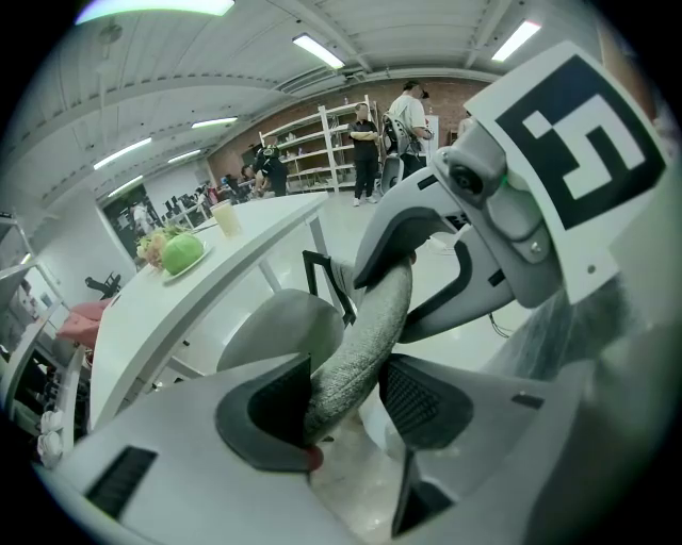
which nearer point (311, 183) or point (265, 253) = point (265, 253)
which nearer point (318, 234) or point (315, 144) = point (318, 234)
which nearer point (375, 412) or point (305, 207) = point (305, 207)
